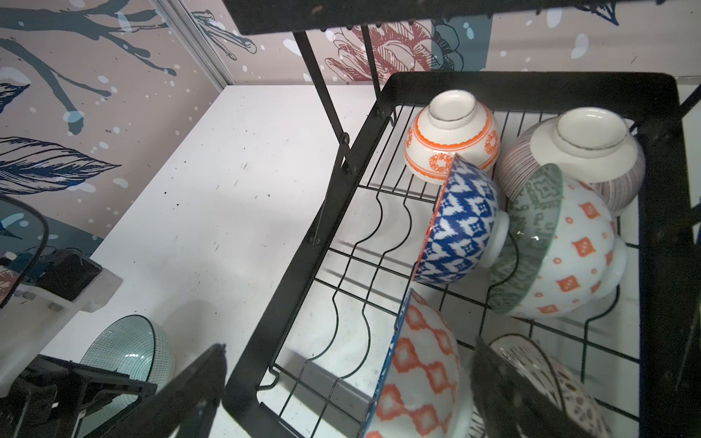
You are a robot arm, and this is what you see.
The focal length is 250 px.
Input: How do I reposition the tool tip sideways and up or down so it's aimed at the blue zigzag bowl near <468, 229>? In cm, please.
Output: Right by 8.7 cm, then up by 0.0 cm.
Input: to get to the black dish rack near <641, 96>, which way does the gripper go and how far on each axis
In cm, please.
Output: Right by 29.7 cm, then up by 7.7 cm, then forward by 20.6 cm.
Input: How far ahead of the fingertips is the green-dashed bowl near <130, 349>, measured along the gripper's pointing direction? In cm, please.
Output: 14.5 cm.
Input: How far ahead along the tool axis is the blue zigzag bowl near <468, 229> from the TCP? In cm, please.
Output: 9.1 cm.
Input: How far should the hand move laterally to line up with the green-dashed bowl near <130, 349>? In cm, please.
Output: Left by 27.2 cm.
